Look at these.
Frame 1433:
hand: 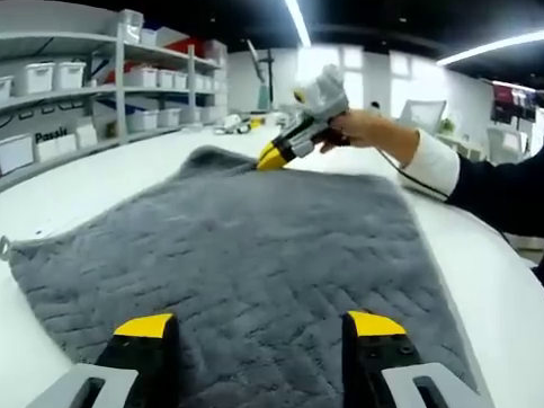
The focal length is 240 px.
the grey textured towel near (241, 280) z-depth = 0.15 m.
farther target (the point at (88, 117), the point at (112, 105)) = The point at (112, 105).
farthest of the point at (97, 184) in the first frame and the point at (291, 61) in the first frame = The point at (291, 61) in the first frame.
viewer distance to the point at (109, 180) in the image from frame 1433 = 0.41 m.
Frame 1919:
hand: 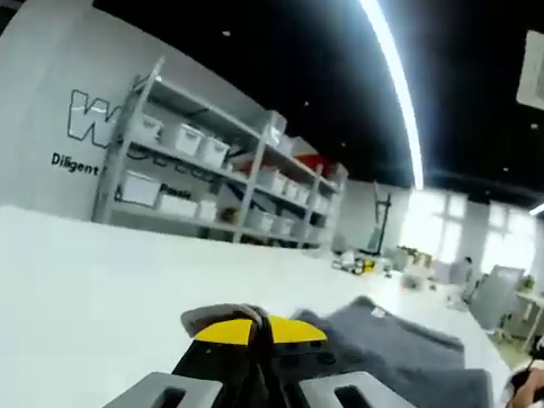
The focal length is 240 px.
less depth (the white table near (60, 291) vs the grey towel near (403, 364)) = The white table.
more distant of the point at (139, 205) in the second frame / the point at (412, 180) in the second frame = The point at (412, 180) in the second frame.
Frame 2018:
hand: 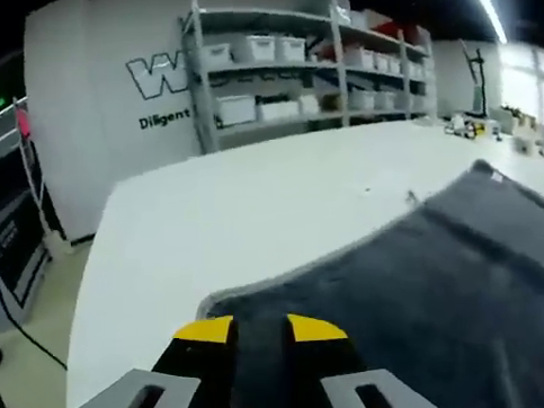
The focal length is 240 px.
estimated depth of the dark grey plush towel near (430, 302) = 0.18 m.
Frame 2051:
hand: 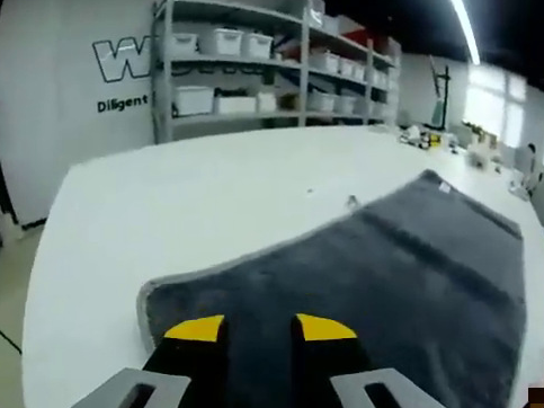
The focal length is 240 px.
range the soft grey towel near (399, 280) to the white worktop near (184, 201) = 0.35 m.
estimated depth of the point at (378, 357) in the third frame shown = 0.14 m.
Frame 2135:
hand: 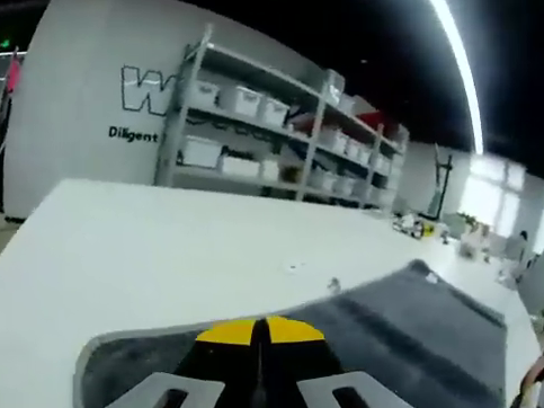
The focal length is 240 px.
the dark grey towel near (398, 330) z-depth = 0.28 m.
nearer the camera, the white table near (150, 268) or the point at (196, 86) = The white table near (150, 268).
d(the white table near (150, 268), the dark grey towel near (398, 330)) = 0.37 m.
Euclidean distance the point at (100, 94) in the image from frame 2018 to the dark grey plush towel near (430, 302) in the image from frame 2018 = 2.63 m.
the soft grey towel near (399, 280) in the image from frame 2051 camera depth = 0.24 m.
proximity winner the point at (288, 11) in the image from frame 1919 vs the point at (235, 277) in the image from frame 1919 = The point at (235, 277) in the image from frame 1919.
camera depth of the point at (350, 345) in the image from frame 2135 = 0.24 m.
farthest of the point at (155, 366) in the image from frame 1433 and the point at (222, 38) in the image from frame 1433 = The point at (222, 38) in the image from frame 1433.
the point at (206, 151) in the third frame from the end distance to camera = 2.42 m.
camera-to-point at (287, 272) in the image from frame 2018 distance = 0.25 m.
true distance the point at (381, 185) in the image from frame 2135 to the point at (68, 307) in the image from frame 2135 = 5.25 m.
